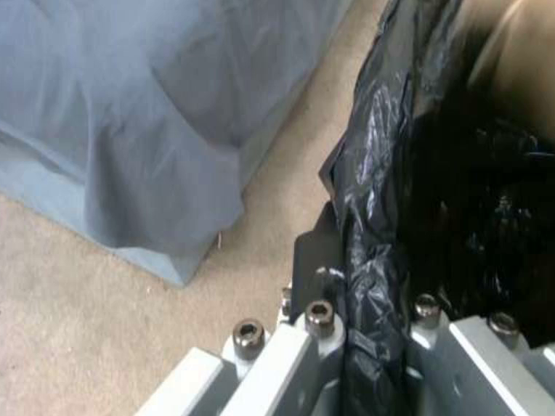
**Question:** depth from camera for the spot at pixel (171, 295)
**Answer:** About 56.7 cm from the camera.

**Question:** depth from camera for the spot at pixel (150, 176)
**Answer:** About 38.5 cm from the camera.

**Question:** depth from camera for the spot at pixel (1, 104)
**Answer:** About 41.3 cm from the camera.

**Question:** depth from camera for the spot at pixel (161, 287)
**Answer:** About 57.7 cm from the camera.

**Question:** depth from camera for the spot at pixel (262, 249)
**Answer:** About 58.1 cm from the camera.

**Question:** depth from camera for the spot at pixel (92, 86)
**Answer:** About 34.7 cm from the camera.

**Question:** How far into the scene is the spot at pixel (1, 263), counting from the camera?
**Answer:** The depth is 66.6 cm.

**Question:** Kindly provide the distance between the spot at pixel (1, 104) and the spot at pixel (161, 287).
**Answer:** About 27.2 cm.

